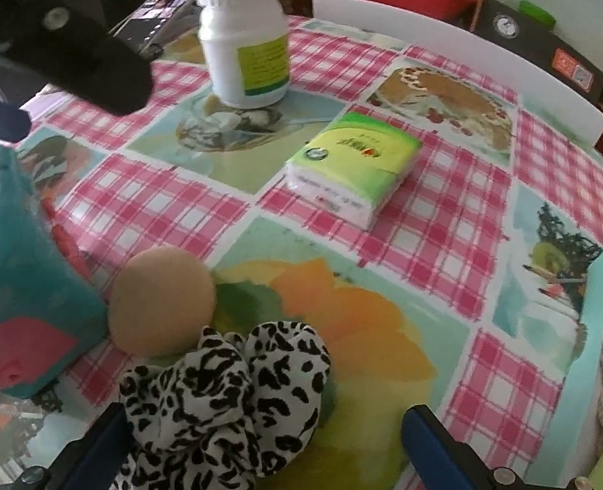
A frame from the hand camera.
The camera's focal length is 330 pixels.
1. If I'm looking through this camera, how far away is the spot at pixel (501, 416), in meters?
0.106
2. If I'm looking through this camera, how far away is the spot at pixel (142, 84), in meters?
0.072
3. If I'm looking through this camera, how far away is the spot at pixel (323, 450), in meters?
0.101
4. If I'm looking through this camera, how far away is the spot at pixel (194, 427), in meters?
0.078
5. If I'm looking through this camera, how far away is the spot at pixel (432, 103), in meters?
0.232
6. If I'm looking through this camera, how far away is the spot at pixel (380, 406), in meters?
0.110
